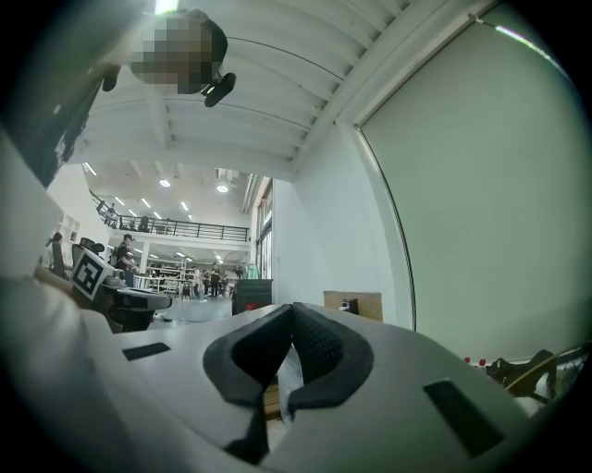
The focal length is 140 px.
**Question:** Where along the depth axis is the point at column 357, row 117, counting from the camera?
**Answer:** approx. 41 inches

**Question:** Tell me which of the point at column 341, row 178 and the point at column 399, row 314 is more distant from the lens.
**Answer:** the point at column 341, row 178

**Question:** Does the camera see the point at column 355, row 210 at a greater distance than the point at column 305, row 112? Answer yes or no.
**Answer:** no

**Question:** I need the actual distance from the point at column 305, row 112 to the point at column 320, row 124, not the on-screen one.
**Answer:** approx. 9 inches

